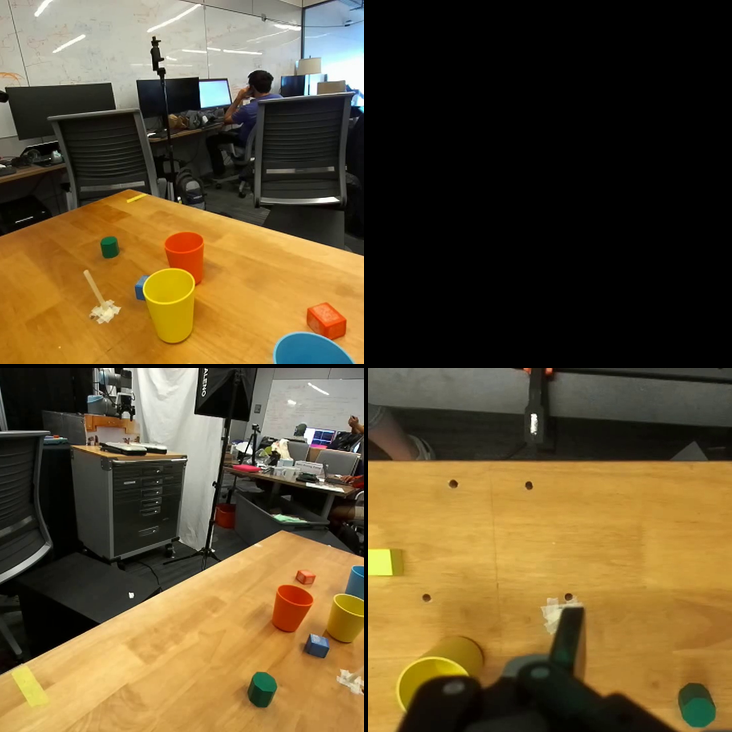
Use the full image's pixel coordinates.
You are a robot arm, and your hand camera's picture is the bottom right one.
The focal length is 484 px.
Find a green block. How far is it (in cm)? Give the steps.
Location: (697, 705)
Edge pixels: (679, 710), (712, 700)
Size in pixels = sqrt((712 - 679)^2 + (710 - 700)^2) = 34 px
True size ≈ 3.9 cm
Depth = focal length * true size / size in pixels = 484 * 3.9 / 34 = 55.5 cm
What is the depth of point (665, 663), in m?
0.577
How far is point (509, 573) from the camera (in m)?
0.543
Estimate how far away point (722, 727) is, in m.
0.601
